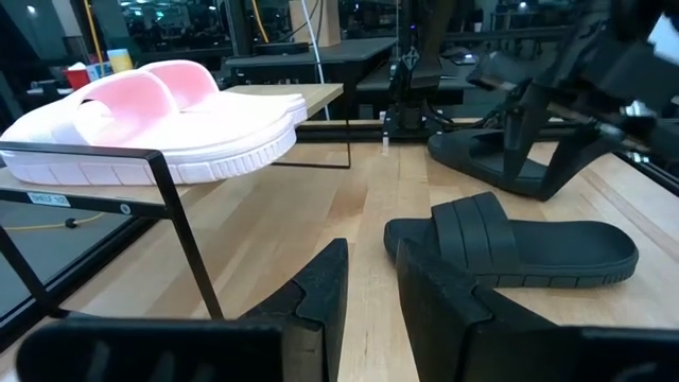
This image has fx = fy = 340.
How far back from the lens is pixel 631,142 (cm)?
29.4 cm
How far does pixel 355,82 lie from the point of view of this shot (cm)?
101.6 cm
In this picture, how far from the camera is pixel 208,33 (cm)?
314.8 cm
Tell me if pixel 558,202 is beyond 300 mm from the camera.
yes
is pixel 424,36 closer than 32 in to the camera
yes
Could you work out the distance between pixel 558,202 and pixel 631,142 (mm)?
185 mm
